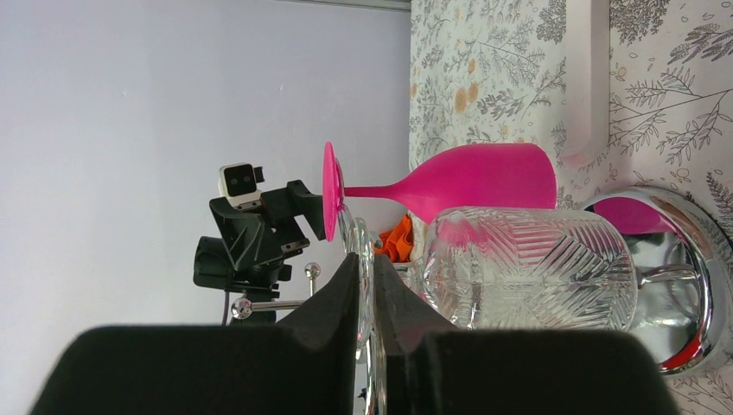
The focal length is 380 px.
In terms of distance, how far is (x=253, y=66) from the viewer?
0.78 metres

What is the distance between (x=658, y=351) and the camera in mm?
282

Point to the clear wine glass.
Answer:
[536,268]

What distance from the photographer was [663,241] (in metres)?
0.28

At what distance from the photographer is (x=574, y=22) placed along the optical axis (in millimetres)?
330

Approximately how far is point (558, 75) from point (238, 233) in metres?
0.39

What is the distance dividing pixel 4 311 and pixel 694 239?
1085 mm

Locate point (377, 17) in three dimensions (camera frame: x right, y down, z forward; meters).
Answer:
(0.016, -0.429, 0.822)

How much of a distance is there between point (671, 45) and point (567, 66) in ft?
0.27

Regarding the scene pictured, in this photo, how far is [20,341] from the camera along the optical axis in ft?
2.48

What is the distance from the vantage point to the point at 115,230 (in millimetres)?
766

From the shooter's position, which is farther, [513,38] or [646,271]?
[513,38]

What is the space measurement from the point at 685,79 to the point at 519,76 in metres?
0.20

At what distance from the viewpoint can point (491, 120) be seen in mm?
499

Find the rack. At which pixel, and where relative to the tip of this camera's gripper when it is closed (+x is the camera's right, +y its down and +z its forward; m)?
(688,285), offset (0.224, 0.033, 0.109)

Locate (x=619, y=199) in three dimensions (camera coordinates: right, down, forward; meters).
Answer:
(0.197, -0.010, 0.293)

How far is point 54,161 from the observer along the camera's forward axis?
72.4 cm

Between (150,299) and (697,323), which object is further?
(150,299)

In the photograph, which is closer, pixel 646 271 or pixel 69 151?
pixel 646 271
